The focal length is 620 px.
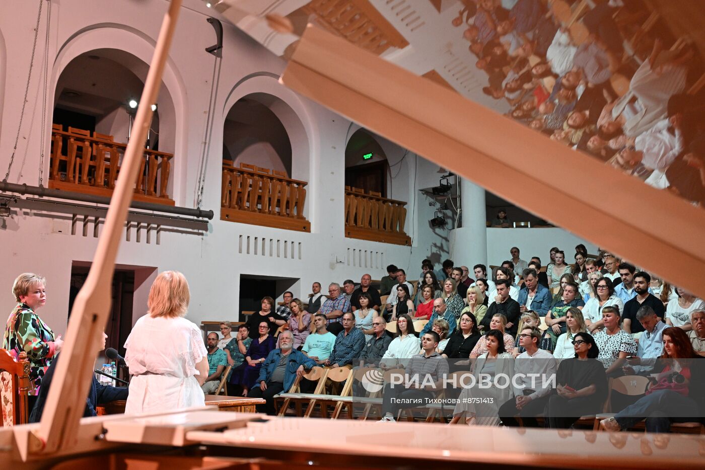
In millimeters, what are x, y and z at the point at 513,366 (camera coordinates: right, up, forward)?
(1311, -1073, 5059)

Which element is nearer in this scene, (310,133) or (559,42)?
(559,42)

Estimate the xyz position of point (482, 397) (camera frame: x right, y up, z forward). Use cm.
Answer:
(105, -132, 504)

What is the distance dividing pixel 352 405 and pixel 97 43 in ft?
20.7

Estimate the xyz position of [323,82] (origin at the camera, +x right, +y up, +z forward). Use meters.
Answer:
(-0.07, 0.37, 1.50)

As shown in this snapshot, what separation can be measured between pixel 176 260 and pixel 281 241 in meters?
2.00

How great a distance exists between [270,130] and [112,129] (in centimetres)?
324

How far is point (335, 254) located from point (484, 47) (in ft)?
33.0

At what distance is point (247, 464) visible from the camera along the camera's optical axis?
1230mm

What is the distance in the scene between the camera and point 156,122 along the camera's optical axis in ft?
37.8

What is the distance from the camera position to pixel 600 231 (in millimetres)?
1567

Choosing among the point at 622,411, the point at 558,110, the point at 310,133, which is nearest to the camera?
the point at 558,110

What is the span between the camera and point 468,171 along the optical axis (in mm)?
1585

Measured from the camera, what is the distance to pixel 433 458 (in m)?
1.13

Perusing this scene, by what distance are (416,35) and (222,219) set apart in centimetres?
885

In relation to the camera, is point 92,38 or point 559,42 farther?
point 92,38

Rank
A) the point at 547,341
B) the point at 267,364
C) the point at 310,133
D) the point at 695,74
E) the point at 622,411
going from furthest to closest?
the point at 310,133
the point at 267,364
the point at 547,341
the point at 622,411
the point at 695,74

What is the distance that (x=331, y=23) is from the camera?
1276 millimetres

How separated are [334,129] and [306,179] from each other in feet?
3.85

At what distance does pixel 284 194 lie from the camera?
1083 cm

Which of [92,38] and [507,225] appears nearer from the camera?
[92,38]

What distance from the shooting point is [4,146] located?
7.80 m

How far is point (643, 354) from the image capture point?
16.3 ft
